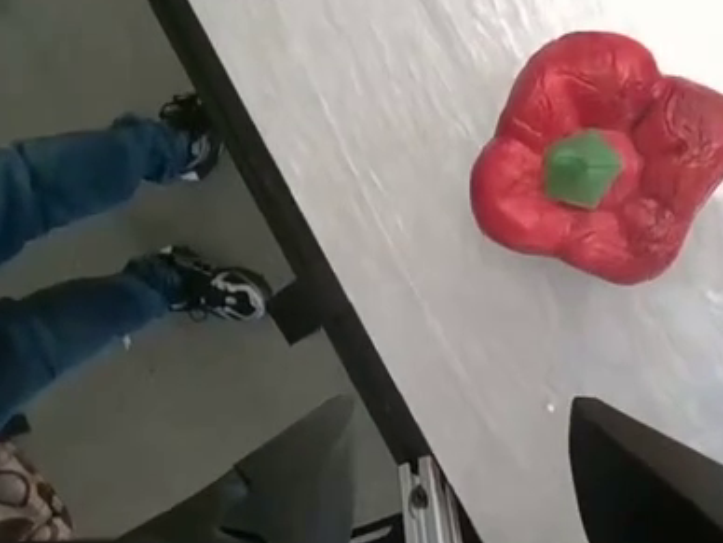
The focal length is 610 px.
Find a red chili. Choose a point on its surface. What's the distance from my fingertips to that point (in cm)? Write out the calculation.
Where the fingertips would meet: pixel (470, 415), depth ≈ 10.9 cm
Red chili: pixel (606, 159), depth ≈ 16.2 cm
Ahead = object depth − fingertip depth = 16.2 − 10.9 = 5.3 cm
Right of the fingertips ≈ 4.2 cm
Down from the fingertips ≈ -6.0 cm
Total distance = √(ahead² + right² + down²) = √(5.3² + 4.2² + (-6.0)²) = 9.0 cm
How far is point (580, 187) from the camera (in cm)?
16.5
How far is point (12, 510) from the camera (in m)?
1.50
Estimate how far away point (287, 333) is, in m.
0.29
